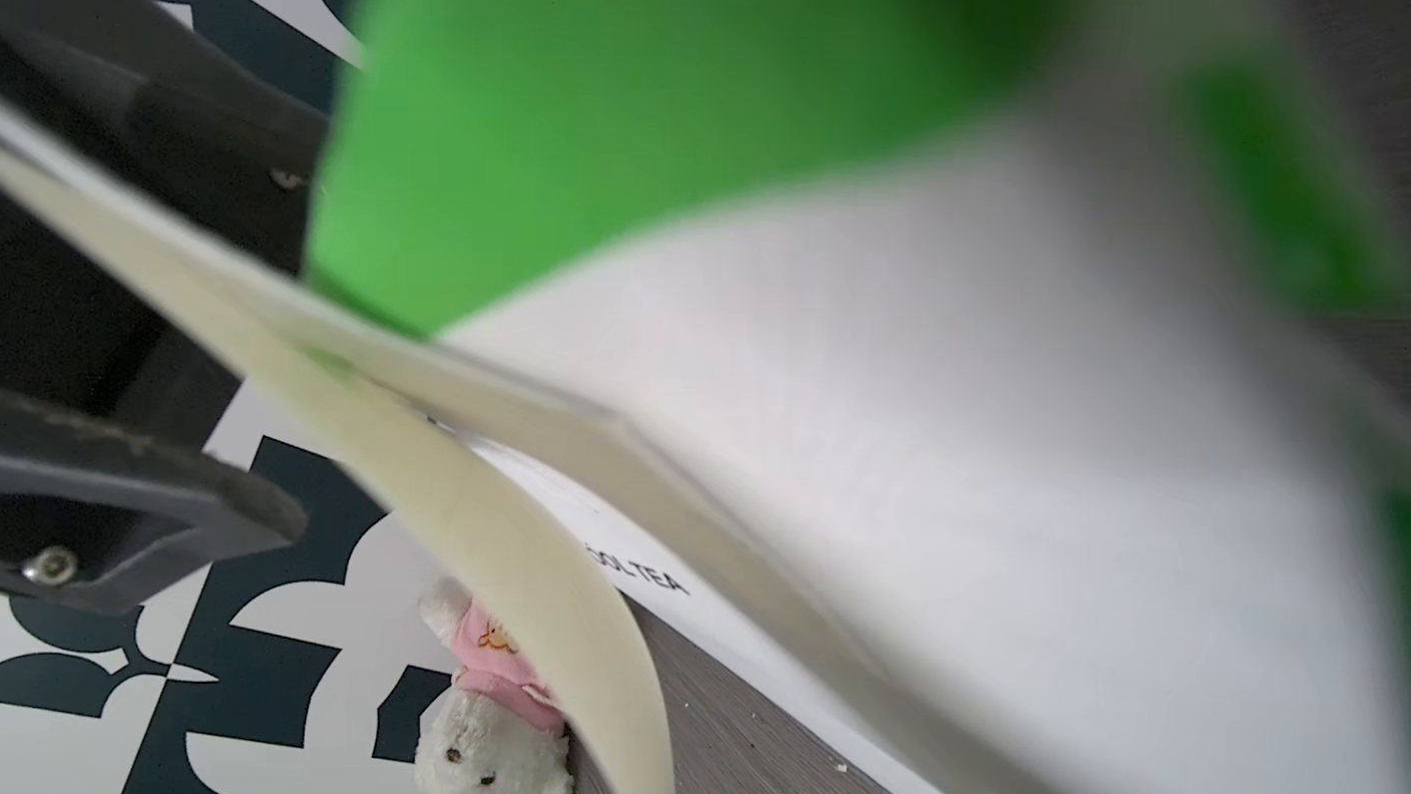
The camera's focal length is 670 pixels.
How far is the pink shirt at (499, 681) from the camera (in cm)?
54.0
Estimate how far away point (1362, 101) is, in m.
0.241
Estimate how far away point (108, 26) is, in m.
0.109
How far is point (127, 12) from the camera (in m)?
0.110
